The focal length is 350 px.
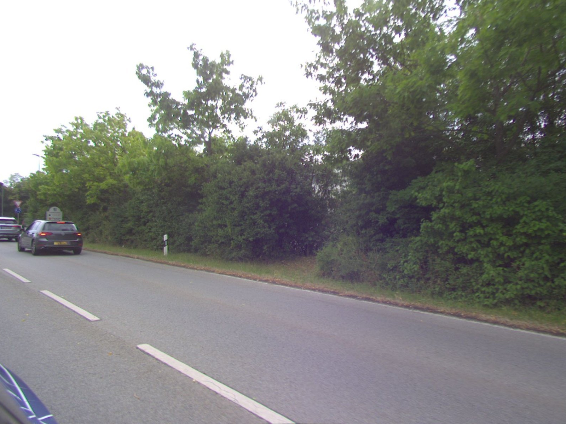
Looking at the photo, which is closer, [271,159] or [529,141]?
[529,141]

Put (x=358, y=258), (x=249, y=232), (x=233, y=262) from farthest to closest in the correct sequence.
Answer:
(x=233, y=262) > (x=249, y=232) > (x=358, y=258)

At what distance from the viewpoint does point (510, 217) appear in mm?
6002

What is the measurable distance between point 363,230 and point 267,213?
3624mm

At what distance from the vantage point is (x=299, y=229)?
1548 centimetres

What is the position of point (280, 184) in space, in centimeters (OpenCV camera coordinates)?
(-10, -110, 1451)

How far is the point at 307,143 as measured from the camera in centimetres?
1602

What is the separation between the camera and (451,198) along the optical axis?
647 centimetres

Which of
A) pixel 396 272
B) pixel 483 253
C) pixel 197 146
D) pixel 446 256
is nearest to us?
pixel 483 253

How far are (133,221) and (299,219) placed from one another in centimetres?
997

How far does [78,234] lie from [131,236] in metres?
4.66

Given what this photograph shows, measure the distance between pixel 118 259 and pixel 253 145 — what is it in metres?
7.44

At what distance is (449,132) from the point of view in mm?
8230

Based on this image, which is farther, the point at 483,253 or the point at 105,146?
the point at 105,146

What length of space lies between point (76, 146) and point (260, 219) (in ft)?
52.7

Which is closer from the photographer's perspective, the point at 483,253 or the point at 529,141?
the point at 483,253

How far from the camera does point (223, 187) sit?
1350cm

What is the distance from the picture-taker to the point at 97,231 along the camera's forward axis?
73.1ft

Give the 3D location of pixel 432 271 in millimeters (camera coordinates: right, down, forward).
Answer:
(3196, 1241, 7431)

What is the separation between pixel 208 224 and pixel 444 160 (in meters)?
8.84

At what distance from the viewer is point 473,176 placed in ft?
20.2

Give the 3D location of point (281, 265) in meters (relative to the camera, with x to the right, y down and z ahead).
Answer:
(-0.06, 1.90, 12.96)

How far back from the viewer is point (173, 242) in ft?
53.6
